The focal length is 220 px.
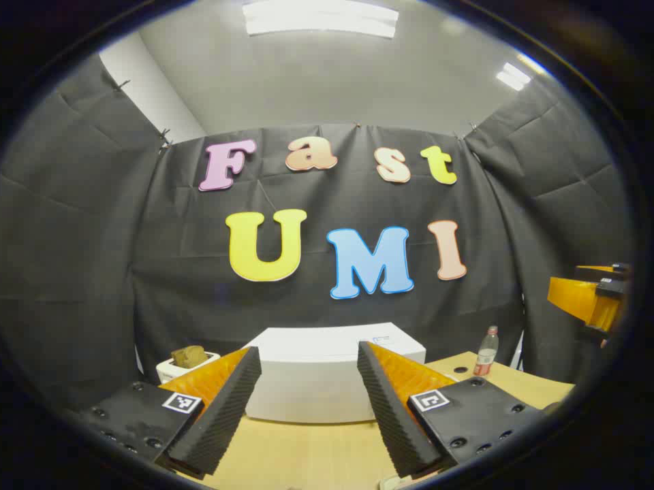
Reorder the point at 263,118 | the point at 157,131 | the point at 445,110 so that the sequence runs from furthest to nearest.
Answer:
the point at 263,118, the point at 445,110, the point at 157,131

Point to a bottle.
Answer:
[486,352]

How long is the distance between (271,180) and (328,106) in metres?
1.89

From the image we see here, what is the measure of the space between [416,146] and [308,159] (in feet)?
2.17

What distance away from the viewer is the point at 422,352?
0.39m

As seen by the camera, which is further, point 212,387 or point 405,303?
point 405,303

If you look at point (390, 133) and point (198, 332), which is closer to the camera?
point (198, 332)

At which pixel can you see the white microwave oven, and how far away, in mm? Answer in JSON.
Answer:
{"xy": [334, 375], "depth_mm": 385}

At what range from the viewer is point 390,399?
70 mm

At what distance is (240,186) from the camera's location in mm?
962

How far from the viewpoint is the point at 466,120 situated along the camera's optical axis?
187.9 cm

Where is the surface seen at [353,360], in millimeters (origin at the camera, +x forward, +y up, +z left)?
(392, -271, -60)

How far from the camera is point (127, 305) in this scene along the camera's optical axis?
616 millimetres

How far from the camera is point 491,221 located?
37.82 inches

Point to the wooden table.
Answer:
(308, 452)

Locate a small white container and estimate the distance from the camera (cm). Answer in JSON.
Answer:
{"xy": [172, 371], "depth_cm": 38.0}

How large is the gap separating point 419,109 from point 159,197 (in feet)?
9.00

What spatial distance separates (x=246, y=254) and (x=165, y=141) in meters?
1.16

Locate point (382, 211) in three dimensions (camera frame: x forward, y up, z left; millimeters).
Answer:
(972, 173, -258)

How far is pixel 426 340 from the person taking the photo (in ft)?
2.59

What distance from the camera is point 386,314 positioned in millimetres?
832
